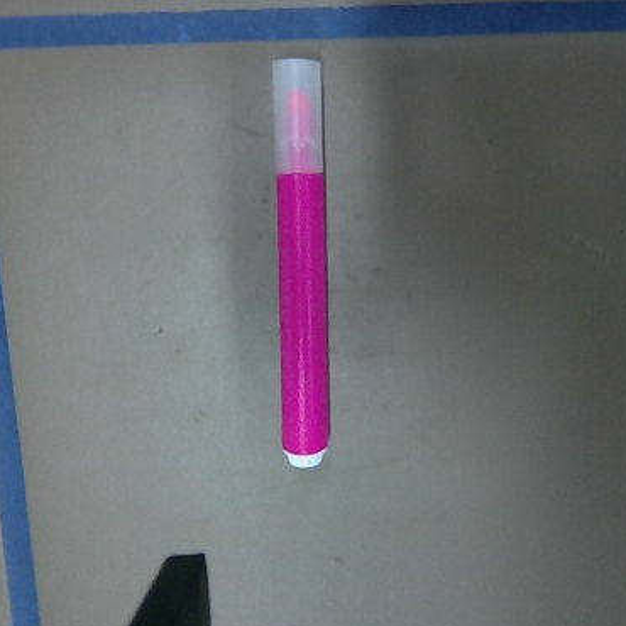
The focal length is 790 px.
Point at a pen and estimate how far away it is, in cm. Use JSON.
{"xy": [296, 76], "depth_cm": 25.5}
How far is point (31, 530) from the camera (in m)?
0.287
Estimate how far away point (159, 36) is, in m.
0.252
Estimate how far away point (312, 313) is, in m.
0.266
